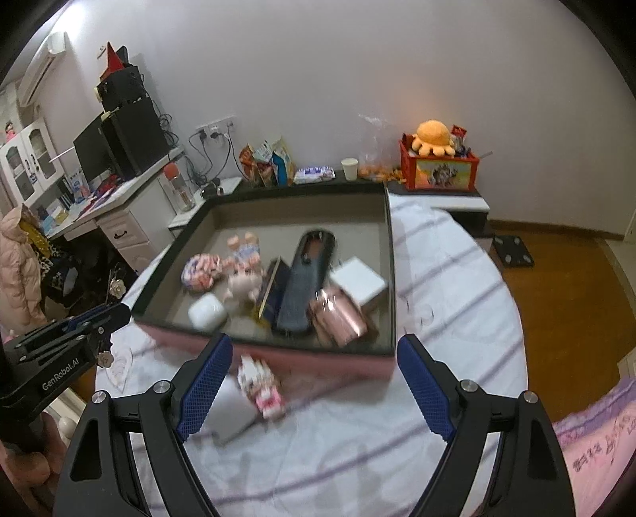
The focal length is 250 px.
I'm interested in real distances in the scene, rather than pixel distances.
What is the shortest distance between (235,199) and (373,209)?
0.211m

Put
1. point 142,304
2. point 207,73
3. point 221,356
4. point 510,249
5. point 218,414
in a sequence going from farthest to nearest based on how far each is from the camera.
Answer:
point 510,249
point 207,73
point 142,304
point 218,414
point 221,356

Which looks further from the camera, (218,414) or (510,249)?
(510,249)

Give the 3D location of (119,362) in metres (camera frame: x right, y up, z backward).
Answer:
(-0.264, -0.123, -0.239)

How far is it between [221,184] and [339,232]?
44.13 inches

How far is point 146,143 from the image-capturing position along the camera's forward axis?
87.5 cm

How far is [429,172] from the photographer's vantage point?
868 mm

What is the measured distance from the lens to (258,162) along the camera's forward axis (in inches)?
41.09

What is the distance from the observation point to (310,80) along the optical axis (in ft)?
2.727

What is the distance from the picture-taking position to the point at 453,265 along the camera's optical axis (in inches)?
10.13

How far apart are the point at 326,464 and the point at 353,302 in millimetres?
139

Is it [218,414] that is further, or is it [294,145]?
[294,145]

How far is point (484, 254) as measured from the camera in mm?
259

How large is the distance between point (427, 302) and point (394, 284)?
7.2 cm

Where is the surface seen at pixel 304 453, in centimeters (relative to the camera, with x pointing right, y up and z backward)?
(-0.7, -14.7, -15.9)

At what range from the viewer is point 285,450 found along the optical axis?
163mm

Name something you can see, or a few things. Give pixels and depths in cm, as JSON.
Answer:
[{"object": "pink-and-white block toy", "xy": [260, 388], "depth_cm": 17.3}, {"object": "rose-gold bottle", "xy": [340, 315], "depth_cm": 19.4}, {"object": "dark remote", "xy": [304, 279], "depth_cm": 26.5}, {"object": "white case", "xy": [206, 311], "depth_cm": 25.0}, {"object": "red toy box", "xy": [439, 170], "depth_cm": 84.6}, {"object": "white plug", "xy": [231, 414], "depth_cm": 16.4}]

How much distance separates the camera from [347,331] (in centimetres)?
18.3
